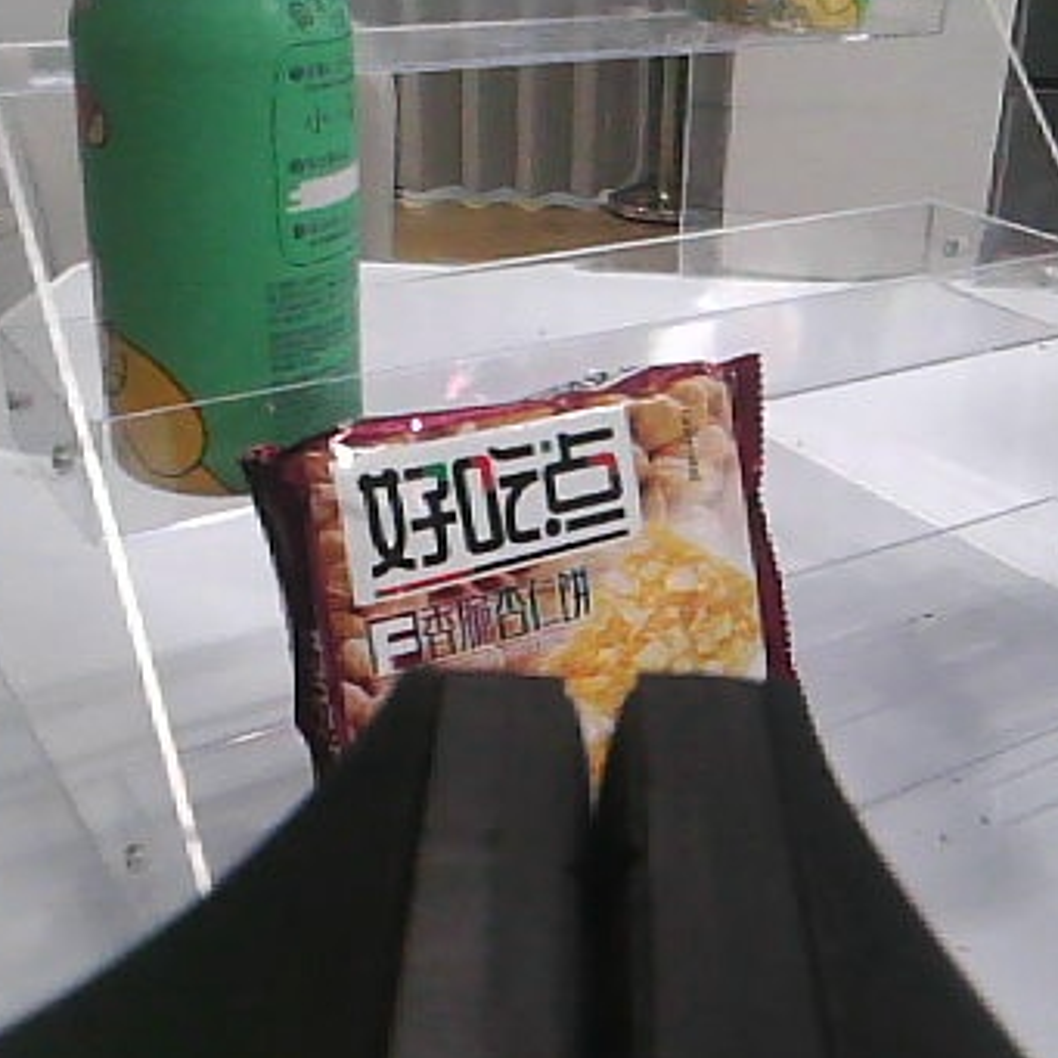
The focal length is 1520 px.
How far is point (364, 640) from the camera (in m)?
0.347
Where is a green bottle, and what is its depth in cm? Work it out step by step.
Position in the image: (209, 23)
Edges: (79, 131), (352, 118)
Span in pixels = √((352 − 79)² + (131 − 118)²) = 273 px
Real span ≈ 6.3 cm
Depth = focal length × real span ÷ span in pixels = 1520 × 6.3 ÷ 273 = 35.1 cm
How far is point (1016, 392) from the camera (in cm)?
75.6
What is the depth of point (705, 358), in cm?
43.9
